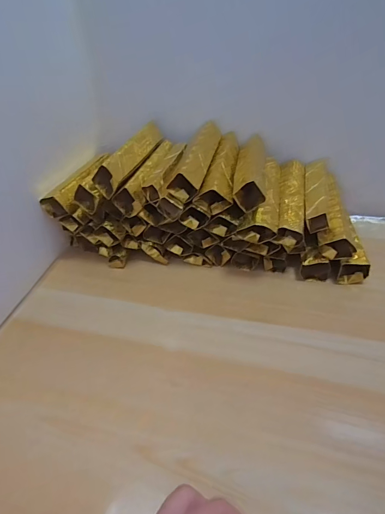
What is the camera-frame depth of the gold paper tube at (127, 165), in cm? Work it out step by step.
Opposite edges: (156, 125), (98, 190)
True size across the line of sight ≈ 10.5 cm
Size in the image = √((156 - 98)² + (190 - 125)²) = 87 px
Focal length ≈ 340 px
Depth = focal length × true size / size in the image = 340 × 10.5 / 87 = 41.0 cm
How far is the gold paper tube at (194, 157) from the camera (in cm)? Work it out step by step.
Opposite edges: (215, 123), (176, 198)
True size across the line of sight ≈ 10.0 cm
Size in the image = √((215 - 176)² + (198 - 123)²) = 85 px
Depth = focal length × true size / size in the image = 340 × 10.0 / 85 = 40.0 cm
